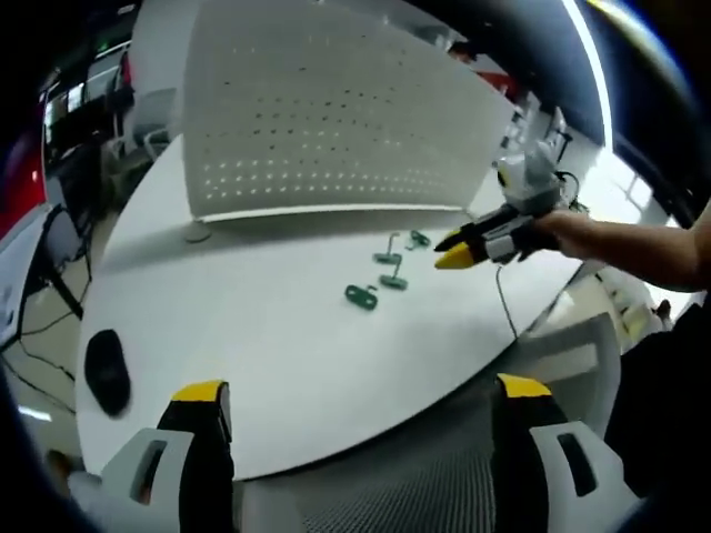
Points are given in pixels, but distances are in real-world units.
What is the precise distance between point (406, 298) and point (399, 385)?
0.437 ft

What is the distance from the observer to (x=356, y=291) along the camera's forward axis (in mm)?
298

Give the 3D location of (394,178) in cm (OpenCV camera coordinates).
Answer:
(7.5, -19.6, 46.2)

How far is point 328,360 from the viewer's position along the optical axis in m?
0.241

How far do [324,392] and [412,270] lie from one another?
243mm

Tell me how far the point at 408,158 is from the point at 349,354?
38.8cm

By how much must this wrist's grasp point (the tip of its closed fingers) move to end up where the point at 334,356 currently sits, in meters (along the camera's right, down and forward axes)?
(-0.023, 0.042, 0.122)

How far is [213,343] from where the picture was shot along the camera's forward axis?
0.214 meters

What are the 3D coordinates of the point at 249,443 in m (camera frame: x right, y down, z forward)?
(-0.100, 0.156, 0.156)

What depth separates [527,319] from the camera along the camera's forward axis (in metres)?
0.372

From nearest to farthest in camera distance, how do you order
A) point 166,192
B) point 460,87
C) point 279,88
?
point 279,88 → point 460,87 → point 166,192

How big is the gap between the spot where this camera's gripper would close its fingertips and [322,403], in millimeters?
118

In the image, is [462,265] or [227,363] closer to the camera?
[227,363]

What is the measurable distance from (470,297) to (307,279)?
0.891 ft

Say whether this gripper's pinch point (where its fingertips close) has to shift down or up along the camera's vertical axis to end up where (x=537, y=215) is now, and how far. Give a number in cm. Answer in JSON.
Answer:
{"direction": "up", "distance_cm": 11.5}

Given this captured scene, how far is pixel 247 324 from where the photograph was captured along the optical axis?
0.244m

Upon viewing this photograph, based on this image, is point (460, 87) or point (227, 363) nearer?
point (227, 363)

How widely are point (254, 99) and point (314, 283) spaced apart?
0.279 meters

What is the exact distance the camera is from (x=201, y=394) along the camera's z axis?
7.3cm

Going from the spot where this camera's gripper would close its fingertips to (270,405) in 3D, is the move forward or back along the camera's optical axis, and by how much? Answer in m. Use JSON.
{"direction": "forward", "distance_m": 0.065}

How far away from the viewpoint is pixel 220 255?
0.989ft

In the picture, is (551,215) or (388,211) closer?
(551,215)

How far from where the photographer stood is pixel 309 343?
24.9 centimetres

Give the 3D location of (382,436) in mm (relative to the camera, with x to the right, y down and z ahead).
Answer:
(24, 165, 195)

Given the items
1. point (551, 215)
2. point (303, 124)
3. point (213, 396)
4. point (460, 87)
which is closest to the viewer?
point (213, 396)

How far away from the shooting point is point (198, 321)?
225mm

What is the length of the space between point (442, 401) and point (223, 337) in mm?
261
